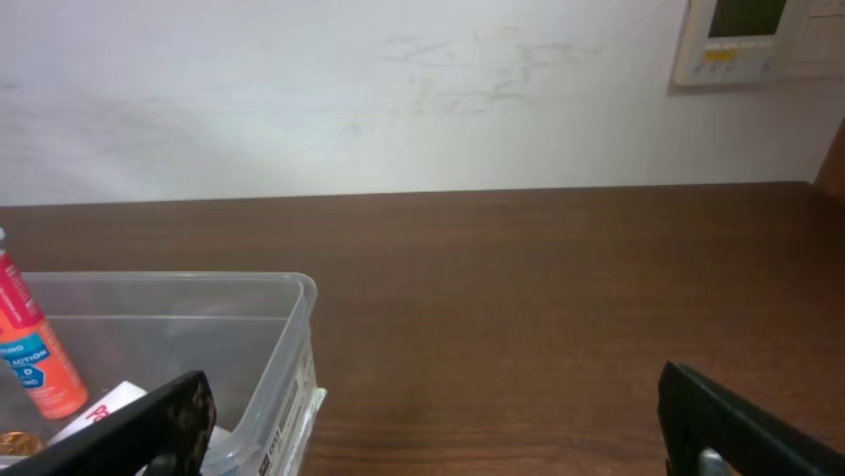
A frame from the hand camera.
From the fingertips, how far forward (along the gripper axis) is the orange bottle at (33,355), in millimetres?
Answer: 146mm.
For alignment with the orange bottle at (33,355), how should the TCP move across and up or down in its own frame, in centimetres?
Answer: Left by 25.2cm and down by 11.4cm.
